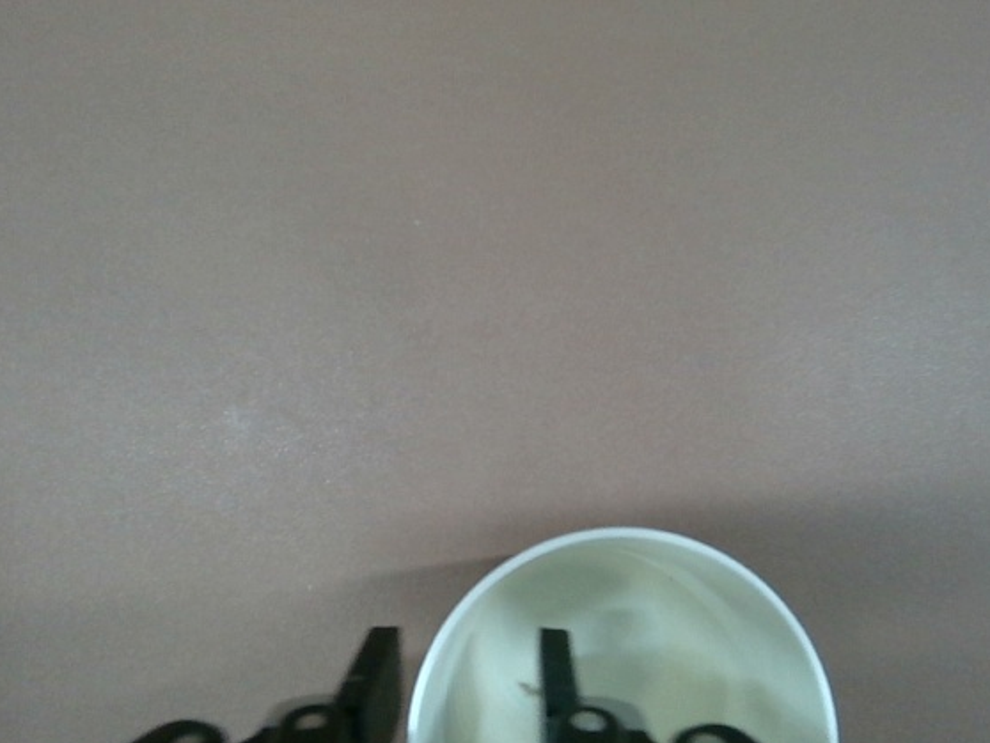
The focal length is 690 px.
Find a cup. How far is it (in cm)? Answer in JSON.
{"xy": [683, 639], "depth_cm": 18.4}
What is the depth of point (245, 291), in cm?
20.9
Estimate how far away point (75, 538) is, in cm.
20.1
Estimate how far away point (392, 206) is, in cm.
21.3
